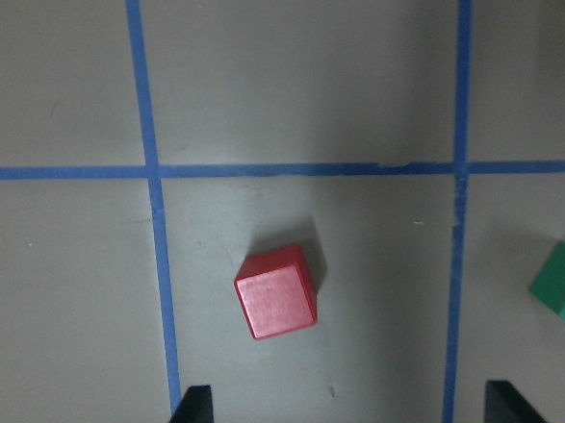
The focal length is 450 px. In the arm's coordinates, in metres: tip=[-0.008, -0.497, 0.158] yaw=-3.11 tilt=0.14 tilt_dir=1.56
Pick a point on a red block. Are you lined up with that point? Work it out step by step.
Red block: pixel (274, 286)
Spot straight below the gripper: (328, 252)
Offset right in the picture ≈ -0.037 m
Offset up in the picture ≈ -0.014 m
Picture right, in the arm's axes = (cos(yaw), sin(yaw)) = (cos(-3.11), sin(-3.11)) = (-1.000, -0.032)
Picture up, in the arm's axes = (-sin(yaw), cos(yaw)) = (0.032, -1.000)
Move = offset right × picture right + offset up × picture up = -0.037 × (-1.000, -0.032) + (-0.014) × (0.032, -1.000) = (0.037, 0.015) m
New position = tip + move = (-0.008, -0.497) + (0.037, 0.015) = (0.029, -0.482) m
Distance to move = √(0.037² + 0.015²) = 0.040 m
Lined up (within 0.02 m)? 0.040 ≥ 0.02, so no
